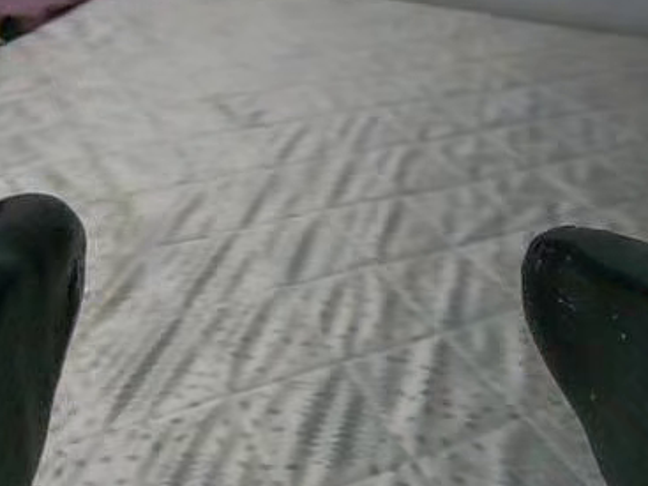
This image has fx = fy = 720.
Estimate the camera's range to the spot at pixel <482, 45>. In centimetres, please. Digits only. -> 116.5
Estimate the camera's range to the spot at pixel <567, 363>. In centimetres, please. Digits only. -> 9.6
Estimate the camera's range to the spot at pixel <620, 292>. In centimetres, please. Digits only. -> 8.2
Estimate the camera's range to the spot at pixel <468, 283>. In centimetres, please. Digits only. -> 67.8
